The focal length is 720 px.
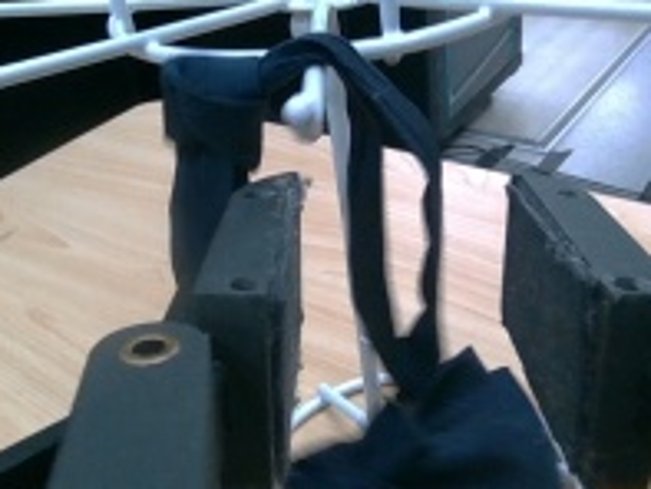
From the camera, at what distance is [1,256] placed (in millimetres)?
469

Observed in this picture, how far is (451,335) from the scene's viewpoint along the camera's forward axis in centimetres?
35.6

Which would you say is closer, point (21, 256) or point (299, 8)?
point (299, 8)

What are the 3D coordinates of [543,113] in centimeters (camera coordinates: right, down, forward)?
(59.6, -35.7, 191.9)

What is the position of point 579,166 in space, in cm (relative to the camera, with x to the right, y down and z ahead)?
(60.4, -18.6, 167.5)

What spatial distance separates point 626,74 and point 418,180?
1836mm

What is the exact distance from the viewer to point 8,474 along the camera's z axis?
0.216ft

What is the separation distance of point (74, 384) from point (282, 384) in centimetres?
31.7

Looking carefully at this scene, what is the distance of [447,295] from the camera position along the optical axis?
37.9cm

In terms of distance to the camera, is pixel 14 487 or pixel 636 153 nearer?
pixel 14 487

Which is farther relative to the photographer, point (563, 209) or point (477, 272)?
point (477, 272)

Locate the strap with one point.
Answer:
[398,189]

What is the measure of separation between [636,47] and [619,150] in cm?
67.7

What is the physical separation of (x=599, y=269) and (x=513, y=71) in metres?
2.146

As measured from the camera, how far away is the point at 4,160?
124.4 centimetres

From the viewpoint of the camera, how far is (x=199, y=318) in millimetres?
72

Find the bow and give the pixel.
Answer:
(451, 457)

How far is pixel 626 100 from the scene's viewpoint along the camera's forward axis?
191.3 centimetres

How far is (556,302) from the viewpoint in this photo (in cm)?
8.3
